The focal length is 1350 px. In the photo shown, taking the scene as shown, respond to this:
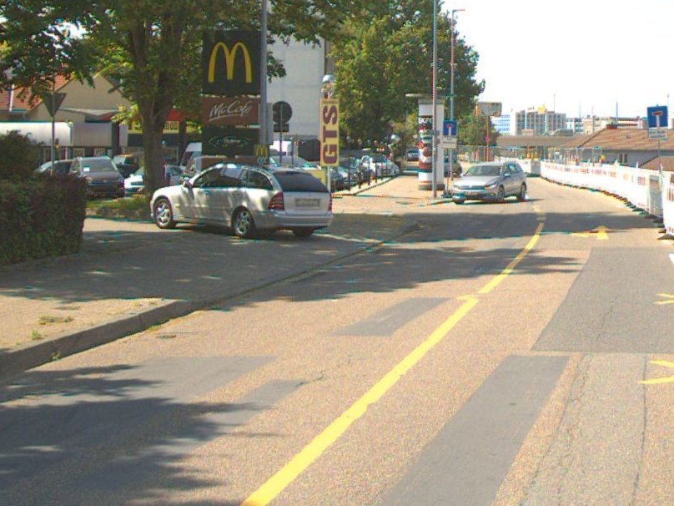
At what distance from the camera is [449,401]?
8.86m

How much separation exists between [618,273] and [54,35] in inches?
401

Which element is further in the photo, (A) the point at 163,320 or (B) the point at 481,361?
(A) the point at 163,320

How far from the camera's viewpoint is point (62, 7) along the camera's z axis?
22.5 meters

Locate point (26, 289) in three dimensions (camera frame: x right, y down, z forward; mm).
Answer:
(-3612, 391, 16257)

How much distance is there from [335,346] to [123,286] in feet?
19.4

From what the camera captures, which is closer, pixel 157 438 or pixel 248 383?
pixel 157 438

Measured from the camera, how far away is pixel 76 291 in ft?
52.8

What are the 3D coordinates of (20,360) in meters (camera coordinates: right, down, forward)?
(-2.45, 0.79, 10.91)

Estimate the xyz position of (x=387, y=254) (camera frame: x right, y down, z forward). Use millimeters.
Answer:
(913, 24, 24441)

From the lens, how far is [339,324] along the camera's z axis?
13.4 m

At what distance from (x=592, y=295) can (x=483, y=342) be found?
428cm

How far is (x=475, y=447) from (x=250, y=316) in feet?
23.7

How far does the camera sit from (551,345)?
11.2m

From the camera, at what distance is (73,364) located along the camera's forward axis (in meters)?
11.3

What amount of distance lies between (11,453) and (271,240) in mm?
19070

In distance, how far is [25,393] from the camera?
9805mm

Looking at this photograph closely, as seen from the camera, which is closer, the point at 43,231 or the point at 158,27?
the point at 43,231

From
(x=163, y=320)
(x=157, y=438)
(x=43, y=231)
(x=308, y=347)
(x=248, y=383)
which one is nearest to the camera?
(x=157, y=438)

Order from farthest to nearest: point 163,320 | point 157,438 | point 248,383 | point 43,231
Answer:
point 43,231, point 163,320, point 248,383, point 157,438

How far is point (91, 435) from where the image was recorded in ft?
26.7

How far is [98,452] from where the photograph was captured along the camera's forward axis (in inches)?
297

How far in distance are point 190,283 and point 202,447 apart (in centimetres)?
1004
